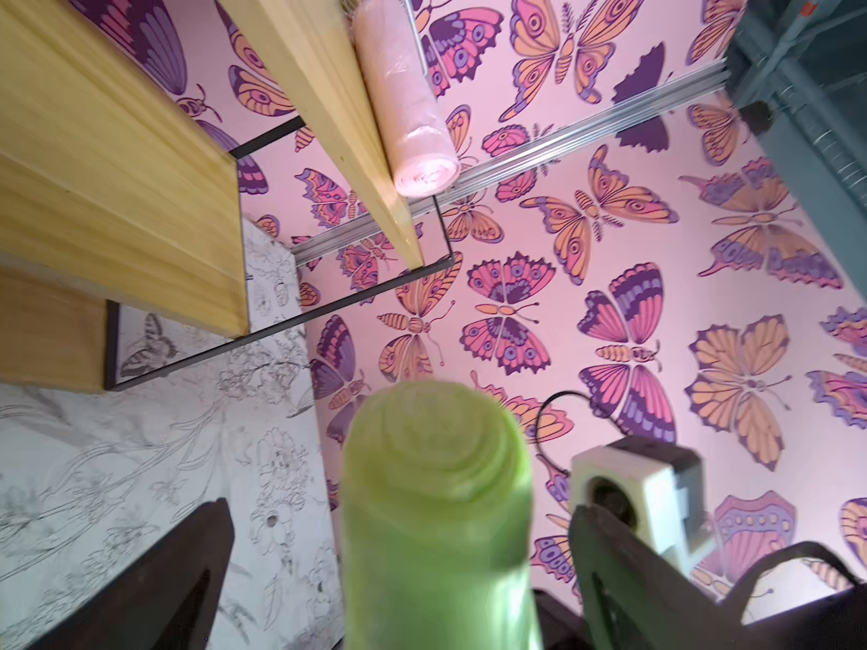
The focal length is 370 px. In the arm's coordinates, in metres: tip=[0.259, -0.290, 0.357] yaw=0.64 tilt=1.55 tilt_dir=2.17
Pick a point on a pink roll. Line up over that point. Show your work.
Pink roll: pixel (415, 134)
Spot straight below the gripper: (404, 524)
Error right in the picture ~ -0.062 m, after correcting for the viewing angle (in raw pixels, the point is right of the landing spot)
Error up in the picture ~ 0.220 m
Picture right, in the arm's axes = (cos(yaw), sin(yaw)) = (cos(0.64), sin(0.64)) = (0.802, 0.597)
Picture up, in the arm's axes = (-sin(yaw), cos(yaw)) = (-0.597, 0.802)
Move = error right * picture right + error up * picture up = -0.062 * (0.802, 0.597) + 0.220 * (-0.597, 0.802) = (-0.181, 0.139) m
New position = tip + move = (0.259, -0.290) + (-0.181, 0.139) = (0.078, -0.151) m
Length of the move = sqrt((-0.181)**2 + 0.139**2) = 0.228 m
Lined up before moving (within 0.02 m)? 0.228 >= 0.02, so no
